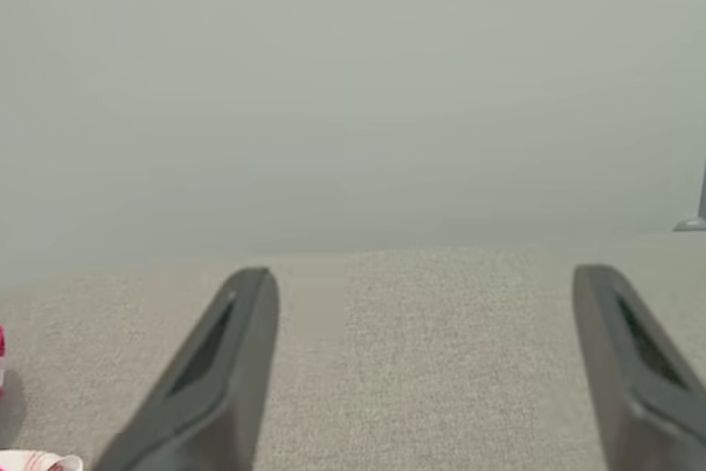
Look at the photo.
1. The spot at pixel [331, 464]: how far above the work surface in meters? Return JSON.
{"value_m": 0.000}
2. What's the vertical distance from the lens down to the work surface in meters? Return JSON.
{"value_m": 0.226}
